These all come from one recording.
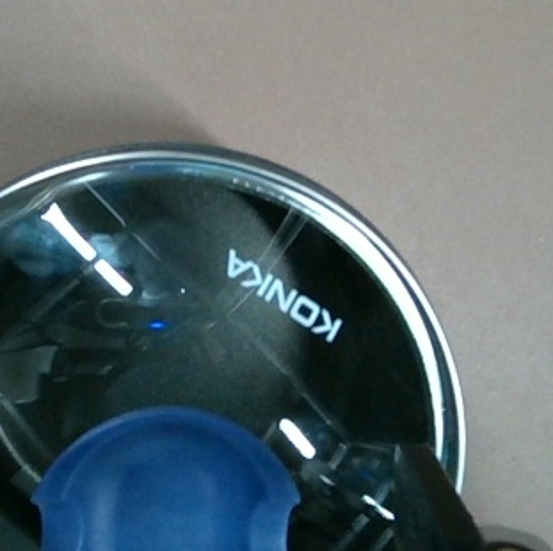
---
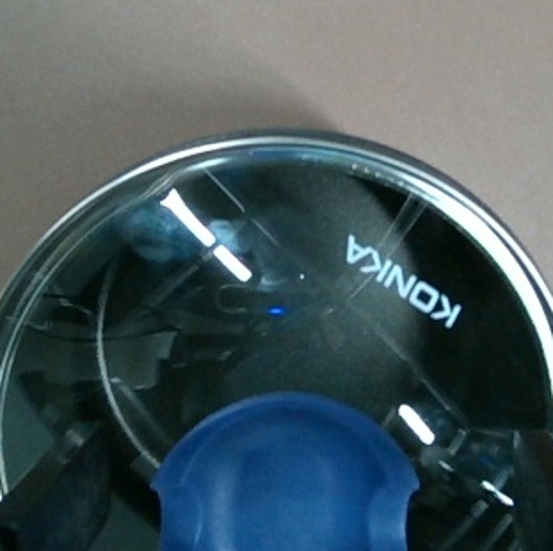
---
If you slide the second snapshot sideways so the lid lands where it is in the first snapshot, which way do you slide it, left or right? left
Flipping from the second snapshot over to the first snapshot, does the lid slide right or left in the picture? left
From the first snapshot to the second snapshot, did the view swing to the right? no
